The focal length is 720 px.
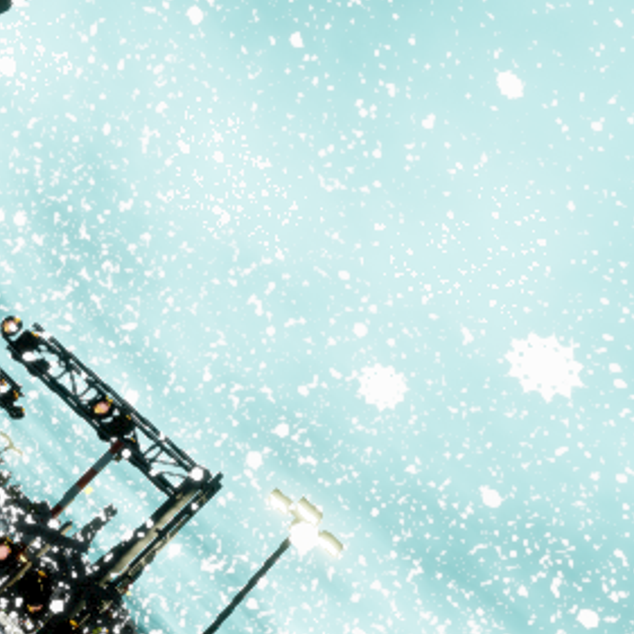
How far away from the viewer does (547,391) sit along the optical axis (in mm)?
1844

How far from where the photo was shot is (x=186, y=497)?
64.3ft

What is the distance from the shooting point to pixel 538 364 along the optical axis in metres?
1.89

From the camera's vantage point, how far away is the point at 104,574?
1806cm

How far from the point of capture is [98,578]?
17966 millimetres

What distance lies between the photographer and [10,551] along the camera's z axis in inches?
651

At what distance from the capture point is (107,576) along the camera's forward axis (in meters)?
18.1

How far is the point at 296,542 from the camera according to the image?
11.2 feet
